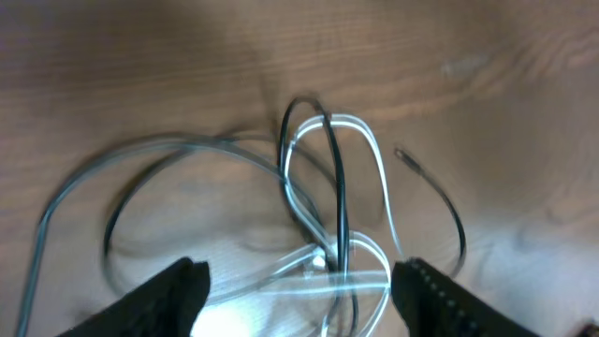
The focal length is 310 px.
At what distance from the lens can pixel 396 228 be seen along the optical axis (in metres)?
0.313

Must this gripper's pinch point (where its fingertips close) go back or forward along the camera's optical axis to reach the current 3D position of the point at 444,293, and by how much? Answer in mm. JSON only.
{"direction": "back", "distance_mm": 23}

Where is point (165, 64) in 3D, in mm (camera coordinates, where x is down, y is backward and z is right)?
(-78, -226, -102)

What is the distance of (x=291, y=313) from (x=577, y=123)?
0.518m

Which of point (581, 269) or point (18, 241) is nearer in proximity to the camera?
point (18, 241)

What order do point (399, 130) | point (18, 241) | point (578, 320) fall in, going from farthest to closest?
point (578, 320), point (399, 130), point (18, 241)

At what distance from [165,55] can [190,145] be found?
0.069 m

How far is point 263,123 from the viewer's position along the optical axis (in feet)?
0.842

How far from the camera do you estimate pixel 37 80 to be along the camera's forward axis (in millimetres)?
194

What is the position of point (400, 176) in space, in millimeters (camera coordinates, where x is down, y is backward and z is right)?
(8, -316, 102)

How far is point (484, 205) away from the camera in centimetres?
37.1

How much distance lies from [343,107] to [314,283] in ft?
0.539

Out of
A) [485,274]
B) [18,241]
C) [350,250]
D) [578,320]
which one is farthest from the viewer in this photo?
[578,320]

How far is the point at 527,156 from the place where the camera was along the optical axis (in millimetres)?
410

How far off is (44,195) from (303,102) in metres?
0.200

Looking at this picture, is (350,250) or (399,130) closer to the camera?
(350,250)

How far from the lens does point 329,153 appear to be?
0.926 ft

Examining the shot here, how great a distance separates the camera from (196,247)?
232mm

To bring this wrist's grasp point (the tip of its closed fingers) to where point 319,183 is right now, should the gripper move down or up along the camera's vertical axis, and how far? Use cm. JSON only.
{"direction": "up", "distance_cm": 2.1}

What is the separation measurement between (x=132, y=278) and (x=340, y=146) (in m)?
0.199

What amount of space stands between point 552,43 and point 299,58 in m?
0.417

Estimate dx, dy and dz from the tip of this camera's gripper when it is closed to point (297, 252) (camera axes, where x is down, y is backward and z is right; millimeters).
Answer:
(39, -171, -3)

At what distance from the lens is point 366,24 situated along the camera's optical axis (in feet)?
0.996

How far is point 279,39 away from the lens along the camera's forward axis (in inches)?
10.42

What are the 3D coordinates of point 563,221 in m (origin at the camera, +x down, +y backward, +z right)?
(0.078, -0.444, 0.387)

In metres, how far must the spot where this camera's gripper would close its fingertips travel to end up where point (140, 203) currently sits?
0.167
